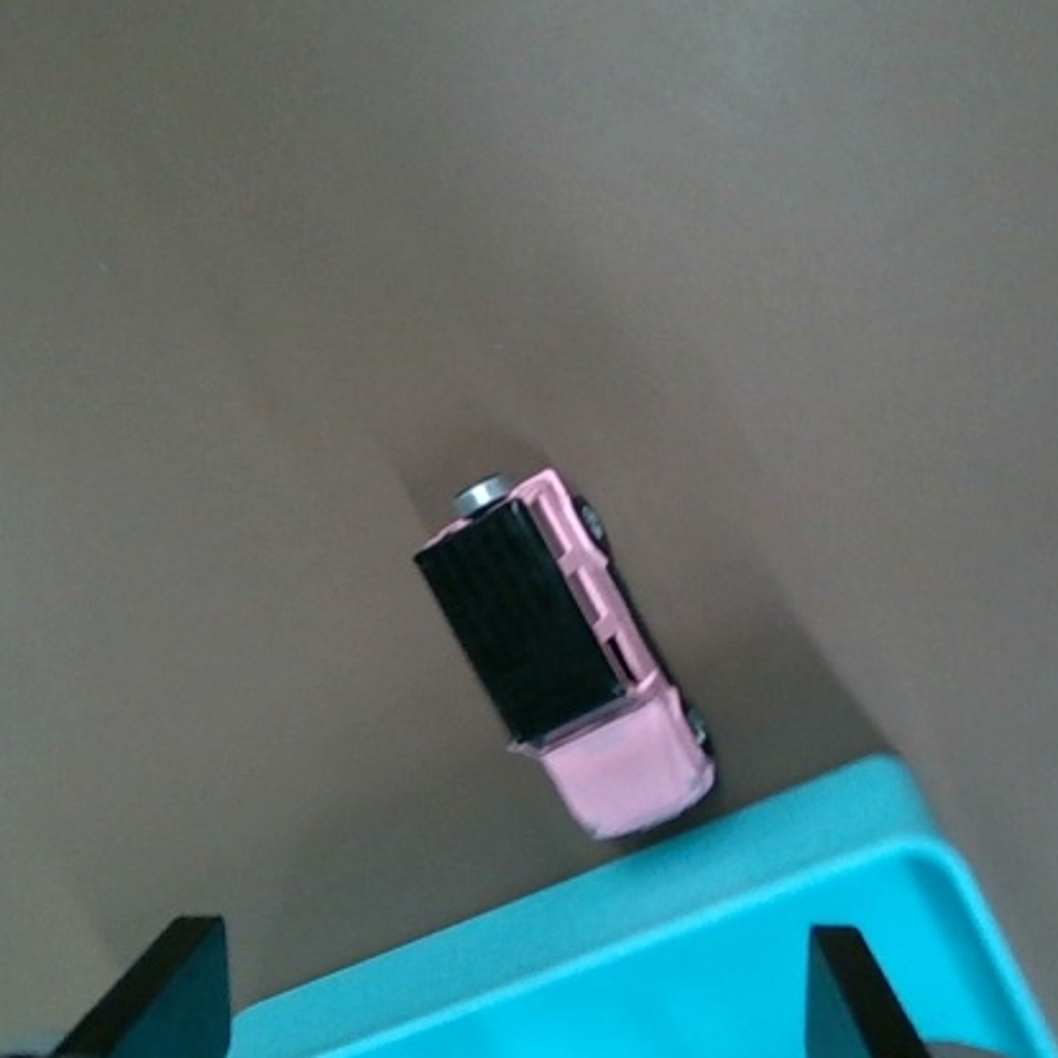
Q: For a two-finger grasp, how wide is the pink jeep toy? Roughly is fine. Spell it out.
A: fifty-five millimetres
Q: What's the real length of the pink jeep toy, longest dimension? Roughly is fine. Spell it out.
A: one hundred thirty-one millimetres
